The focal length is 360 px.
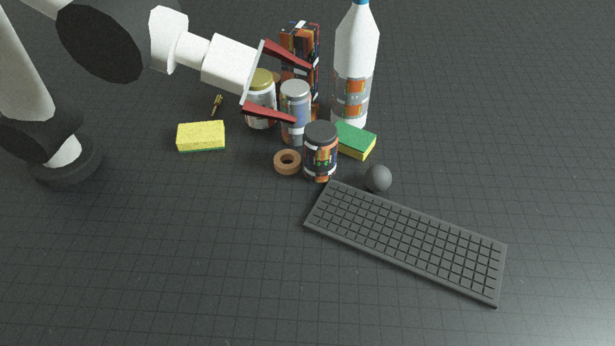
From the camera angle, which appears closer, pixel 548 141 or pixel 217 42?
pixel 217 42

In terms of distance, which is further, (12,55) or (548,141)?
(548,141)

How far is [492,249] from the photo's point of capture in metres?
0.659

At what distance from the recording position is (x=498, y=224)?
71.3 cm

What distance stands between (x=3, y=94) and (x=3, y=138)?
0.362 feet

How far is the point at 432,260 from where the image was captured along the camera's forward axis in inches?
25.34

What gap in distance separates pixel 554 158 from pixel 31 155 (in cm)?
110.7

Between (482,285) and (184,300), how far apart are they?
50.6cm

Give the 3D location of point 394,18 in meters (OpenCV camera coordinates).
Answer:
(0.300, -0.533, 1.259)

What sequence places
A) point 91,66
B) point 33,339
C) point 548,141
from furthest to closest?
point 548,141
point 33,339
point 91,66

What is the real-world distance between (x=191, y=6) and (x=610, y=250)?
1.395 m

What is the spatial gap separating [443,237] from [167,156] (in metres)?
0.615

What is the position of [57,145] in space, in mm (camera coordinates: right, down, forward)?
(-493, -53, 717)

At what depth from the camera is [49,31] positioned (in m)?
1.208

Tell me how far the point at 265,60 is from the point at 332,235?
63.9cm

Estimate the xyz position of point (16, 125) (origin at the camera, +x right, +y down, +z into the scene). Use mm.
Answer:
(-525, -86, 656)

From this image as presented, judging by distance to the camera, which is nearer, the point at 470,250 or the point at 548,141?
the point at 470,250

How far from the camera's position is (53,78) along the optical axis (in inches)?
40.66

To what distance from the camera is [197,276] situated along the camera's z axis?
0.643 metres

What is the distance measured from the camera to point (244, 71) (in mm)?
493

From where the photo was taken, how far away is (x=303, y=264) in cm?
65.7

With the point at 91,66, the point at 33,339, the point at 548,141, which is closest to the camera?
the point at 91,66

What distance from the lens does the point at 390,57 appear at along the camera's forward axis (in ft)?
3.613
